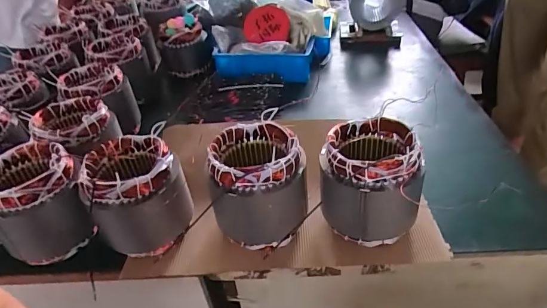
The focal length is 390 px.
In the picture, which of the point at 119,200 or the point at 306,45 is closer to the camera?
the point at 119,200

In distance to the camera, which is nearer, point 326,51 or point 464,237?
point 464,237

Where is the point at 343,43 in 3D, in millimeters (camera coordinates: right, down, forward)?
(242, -385, 1356)

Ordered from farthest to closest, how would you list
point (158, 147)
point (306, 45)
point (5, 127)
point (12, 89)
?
point (306, 45)
point (12, 89)
point (5, 127)
point (158, 147)

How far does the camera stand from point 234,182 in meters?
0.559

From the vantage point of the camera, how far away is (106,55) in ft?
3.330

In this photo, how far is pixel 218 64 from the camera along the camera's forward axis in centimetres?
117.7

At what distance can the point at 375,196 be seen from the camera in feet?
2.031

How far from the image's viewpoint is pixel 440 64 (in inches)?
47.14

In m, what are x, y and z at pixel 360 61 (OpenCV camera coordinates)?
(0.295, -0.313, 1.324)

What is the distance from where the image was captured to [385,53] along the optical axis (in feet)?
4.265

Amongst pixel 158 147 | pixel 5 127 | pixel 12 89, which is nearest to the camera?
pixel 158 147

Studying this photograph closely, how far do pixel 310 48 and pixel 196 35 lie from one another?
0.345 m

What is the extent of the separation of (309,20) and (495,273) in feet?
2.804

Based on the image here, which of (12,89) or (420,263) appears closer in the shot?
(420,263)

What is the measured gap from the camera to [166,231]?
0.651 m

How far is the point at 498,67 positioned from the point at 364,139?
1809 millimetres

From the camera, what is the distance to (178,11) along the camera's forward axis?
1302 mm

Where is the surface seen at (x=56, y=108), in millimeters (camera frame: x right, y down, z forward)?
(-445, -92, 800)

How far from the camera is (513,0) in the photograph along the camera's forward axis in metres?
1.702

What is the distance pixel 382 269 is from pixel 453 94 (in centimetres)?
60.0

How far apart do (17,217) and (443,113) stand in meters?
0.898

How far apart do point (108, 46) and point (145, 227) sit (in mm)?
668
